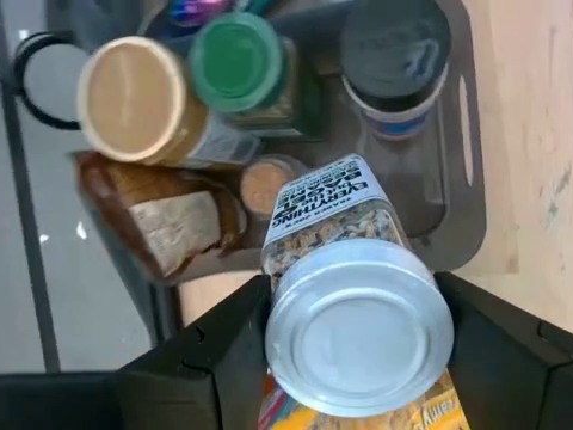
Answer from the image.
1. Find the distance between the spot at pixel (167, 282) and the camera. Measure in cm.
~20.1 cm
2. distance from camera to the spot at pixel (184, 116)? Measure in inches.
~7.5 in
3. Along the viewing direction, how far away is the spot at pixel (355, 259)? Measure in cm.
~7.9 cm
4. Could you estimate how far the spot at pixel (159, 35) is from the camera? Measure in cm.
~28.4 cm
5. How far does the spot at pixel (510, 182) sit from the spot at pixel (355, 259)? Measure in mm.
~217 mm
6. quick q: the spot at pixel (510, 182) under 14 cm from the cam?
No
